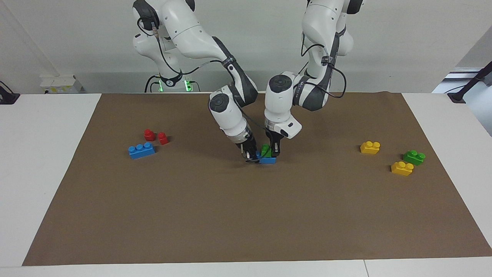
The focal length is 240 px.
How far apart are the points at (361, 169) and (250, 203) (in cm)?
49.2
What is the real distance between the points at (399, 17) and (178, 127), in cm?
164.9
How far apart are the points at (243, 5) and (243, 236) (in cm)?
136.1
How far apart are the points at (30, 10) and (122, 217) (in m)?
1.504
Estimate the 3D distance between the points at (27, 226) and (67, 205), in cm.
13.5
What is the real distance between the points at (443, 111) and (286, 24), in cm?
105.2
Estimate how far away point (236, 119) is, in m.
0.767
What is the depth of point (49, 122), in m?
1.102
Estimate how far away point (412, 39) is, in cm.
173.6
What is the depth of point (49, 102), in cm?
117.2
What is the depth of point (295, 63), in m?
1.868
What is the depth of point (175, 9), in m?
0.730
